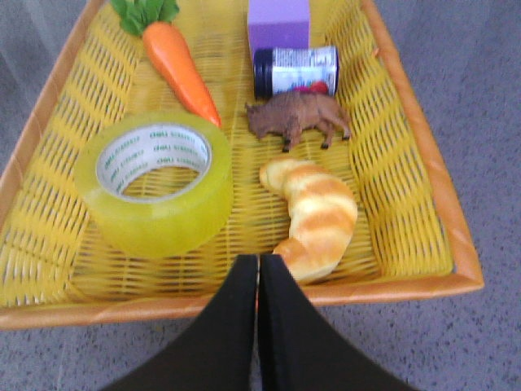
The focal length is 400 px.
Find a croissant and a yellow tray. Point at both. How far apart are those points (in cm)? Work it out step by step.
Croissant: pixel (322, 211), depth ≈ 26.9 cm
Yellow tray: pixel (411, 250), depth ≈ 25.3 cm
Gap in the image plane ≈ 5.8 cm
Depth gap = 26.9 - 25.3 = 1.6 cm
Straight-line distance = √(gap in the image plane² + depth gap²) = √(5.8² + 1.6²) = 6.0 cm
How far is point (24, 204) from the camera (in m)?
0.264
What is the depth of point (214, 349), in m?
0.068
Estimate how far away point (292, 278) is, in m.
0.098
